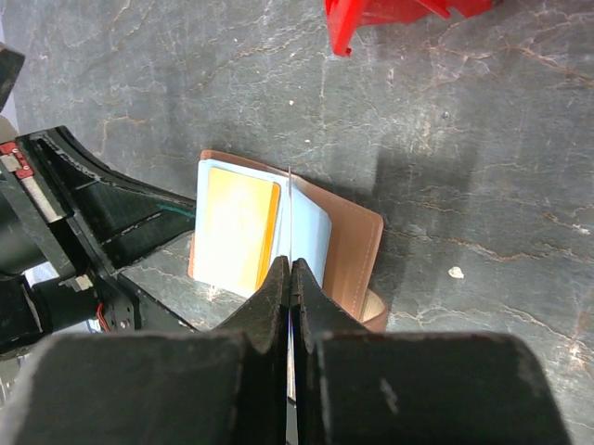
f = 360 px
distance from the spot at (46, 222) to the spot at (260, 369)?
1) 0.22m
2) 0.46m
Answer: 1)
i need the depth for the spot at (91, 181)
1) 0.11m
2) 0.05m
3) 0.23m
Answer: 3)
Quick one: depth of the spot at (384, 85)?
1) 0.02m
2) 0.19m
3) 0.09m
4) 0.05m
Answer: 2)
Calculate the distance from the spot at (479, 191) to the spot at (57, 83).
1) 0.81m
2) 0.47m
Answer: 2)
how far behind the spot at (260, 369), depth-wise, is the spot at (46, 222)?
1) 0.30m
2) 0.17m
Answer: 2)
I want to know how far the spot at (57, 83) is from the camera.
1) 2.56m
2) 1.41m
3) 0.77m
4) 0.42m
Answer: 4)
